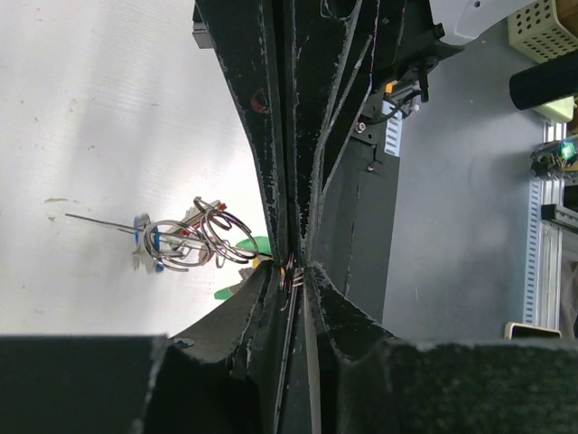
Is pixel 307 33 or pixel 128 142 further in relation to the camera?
pixel 128 142

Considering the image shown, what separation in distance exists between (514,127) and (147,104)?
2.084ft

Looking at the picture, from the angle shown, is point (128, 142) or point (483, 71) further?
point (483, 71)

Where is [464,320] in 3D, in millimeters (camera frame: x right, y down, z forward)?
(271, 160, 597)

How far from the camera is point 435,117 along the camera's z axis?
0.60 metres

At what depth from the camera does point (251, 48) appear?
0.10m

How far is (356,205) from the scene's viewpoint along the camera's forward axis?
0.50 metres

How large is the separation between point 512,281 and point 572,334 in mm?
369

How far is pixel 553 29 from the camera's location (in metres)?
0.65

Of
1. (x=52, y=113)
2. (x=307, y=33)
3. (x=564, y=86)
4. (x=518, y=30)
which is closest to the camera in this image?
(x=307, y=33)

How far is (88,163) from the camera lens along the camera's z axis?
1.161 ft

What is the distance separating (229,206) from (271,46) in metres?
0.32

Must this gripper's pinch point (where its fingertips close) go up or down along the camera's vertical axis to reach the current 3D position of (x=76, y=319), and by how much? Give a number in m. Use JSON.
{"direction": "down", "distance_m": 0.069}

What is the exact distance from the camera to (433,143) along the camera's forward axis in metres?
0.59

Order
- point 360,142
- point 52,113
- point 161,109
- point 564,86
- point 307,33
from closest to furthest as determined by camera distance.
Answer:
1. point 307,33
2. point 52,113
3. point 161,109
4. point 360,142
5. point 564,86

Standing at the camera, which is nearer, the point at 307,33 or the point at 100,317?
the point at 307,33

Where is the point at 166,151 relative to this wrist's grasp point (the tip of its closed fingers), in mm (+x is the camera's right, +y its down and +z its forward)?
(-121, -84, 239)

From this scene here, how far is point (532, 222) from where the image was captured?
711 millimetres

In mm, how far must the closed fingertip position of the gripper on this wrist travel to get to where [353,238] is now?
358

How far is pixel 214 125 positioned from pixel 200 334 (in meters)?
0.36

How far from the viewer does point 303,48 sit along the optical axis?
10.0 centimetres

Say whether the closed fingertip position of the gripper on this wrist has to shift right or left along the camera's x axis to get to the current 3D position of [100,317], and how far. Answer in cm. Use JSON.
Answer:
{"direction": "left", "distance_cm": 16.9}

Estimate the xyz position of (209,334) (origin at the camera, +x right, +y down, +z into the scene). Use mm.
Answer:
(-16, 23, 78)

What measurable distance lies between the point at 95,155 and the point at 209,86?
13.5 centimetres

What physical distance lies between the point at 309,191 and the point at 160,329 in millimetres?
309

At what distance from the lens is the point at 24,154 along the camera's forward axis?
330 mm

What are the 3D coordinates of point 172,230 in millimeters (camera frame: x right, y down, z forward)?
(-113, 13, 383)
